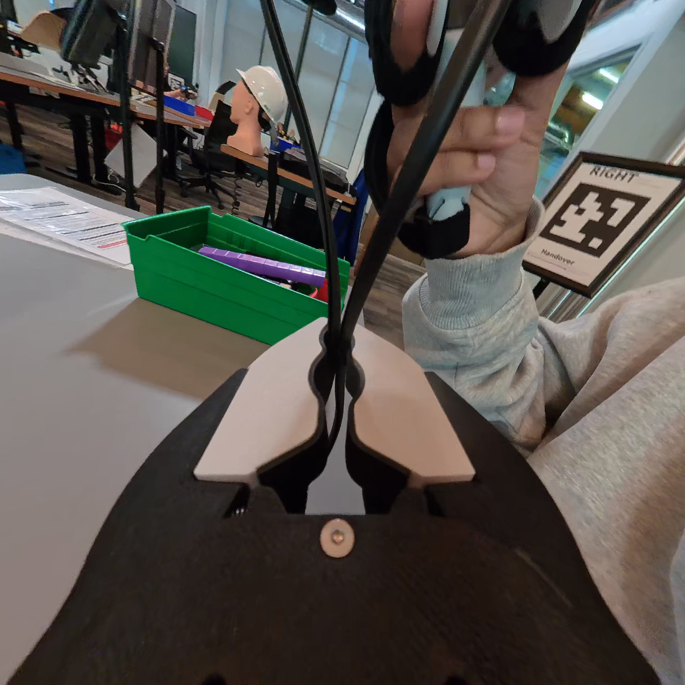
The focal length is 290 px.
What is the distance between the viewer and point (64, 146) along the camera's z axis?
3.15 m

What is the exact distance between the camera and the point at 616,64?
2.42m

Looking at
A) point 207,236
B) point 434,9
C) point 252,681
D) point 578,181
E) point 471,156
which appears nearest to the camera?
point 252,681

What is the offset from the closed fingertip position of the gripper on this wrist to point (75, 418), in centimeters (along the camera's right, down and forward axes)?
(-22.8, 7.5, 10.3)

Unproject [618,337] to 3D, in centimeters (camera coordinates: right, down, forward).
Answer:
(26.3, -0.5, 27.4)

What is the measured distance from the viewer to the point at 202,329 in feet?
1.31

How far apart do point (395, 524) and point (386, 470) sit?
0.02 metres

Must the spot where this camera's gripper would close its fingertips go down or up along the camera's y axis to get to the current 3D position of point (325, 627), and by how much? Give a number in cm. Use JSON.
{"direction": "down", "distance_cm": 5.0}

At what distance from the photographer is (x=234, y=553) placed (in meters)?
0.05

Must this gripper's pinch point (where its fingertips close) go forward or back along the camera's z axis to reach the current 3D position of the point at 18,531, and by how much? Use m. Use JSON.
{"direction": "forward", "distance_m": 0.037}

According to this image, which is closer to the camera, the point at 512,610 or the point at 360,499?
the point at 512,610

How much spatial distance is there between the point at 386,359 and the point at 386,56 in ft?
0.41

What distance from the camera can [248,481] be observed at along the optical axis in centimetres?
6.3

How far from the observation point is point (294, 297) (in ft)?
1.21

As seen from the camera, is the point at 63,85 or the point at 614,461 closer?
the point at 614,461

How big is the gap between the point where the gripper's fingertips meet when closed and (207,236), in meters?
0.51

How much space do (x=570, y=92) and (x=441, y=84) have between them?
15.488 feet

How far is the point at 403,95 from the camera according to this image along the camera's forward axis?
0.13m

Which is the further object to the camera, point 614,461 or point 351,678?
point 614,461

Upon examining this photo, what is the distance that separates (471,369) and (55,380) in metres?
0.39

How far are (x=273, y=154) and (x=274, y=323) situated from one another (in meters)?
1.47

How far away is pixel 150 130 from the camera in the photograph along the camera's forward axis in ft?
9.51

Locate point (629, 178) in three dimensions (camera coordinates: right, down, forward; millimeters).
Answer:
(660, -377, 660)

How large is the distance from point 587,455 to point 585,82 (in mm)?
4484

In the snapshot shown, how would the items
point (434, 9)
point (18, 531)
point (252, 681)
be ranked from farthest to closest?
1. point (18, 531)
2. point (434, 9)
3. point (252, 681)

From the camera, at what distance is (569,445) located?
25.3 cm

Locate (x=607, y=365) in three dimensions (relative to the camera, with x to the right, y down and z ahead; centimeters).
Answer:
(25.1, 2.2, 27.2)
